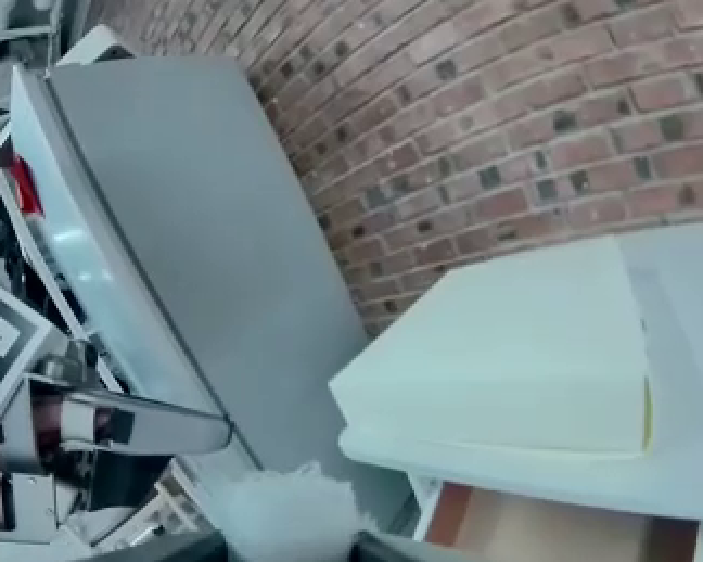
Give me the range from the camera to the open drawer @ [554, 552].
Answer: approximately 278 millimetres
Give me the depth of pixel [107, 439].
Answer: approximately 141 millimetres
How far off is pixel [276, 250] from the open drawer @ [554, 552]?
Answer: approximately 759 millimetres
Could you work out the distance between pixel [94, 528] and pixel [354, 285]?
Answer: approximately 1222 millimetres
So how far away from us is pixel [276, 250] in this picture?
Answer: approximately 775 millimetres
What is the depth value of pixel [287, 339]?
Answer: approximately 735 millimetres
Is pixel [31, 194] more than 440 millimetres from where the picture was taken? Write 1 for yes and 0 for no.
Answer: 1
